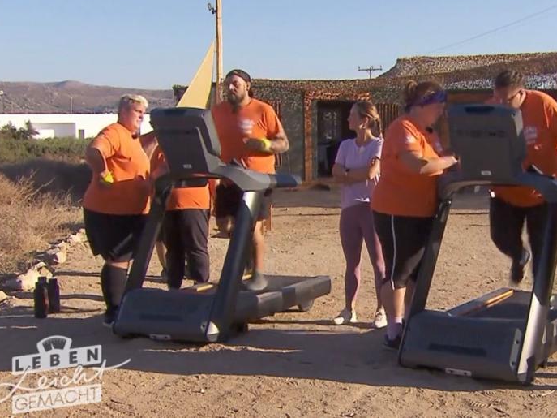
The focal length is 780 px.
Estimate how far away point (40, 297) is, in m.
6.043
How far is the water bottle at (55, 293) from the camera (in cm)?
615.6
